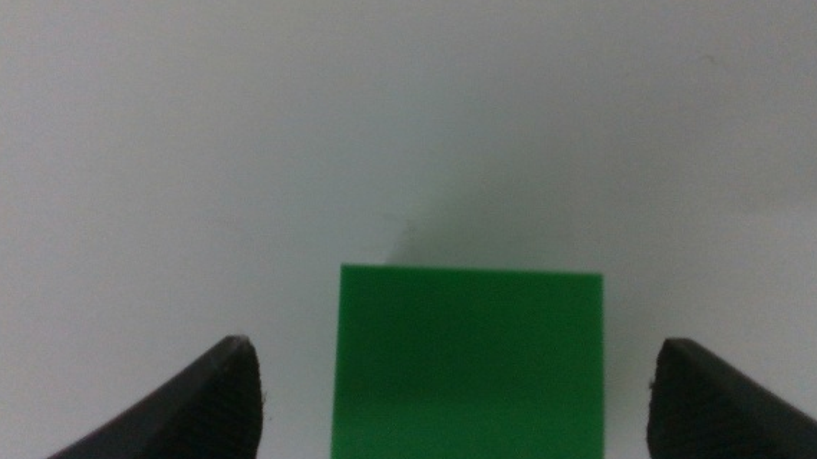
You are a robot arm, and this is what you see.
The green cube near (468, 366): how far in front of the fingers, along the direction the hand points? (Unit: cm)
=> 1.5 centimeters
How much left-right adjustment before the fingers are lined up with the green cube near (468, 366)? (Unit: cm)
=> right: 0.4 centimeters
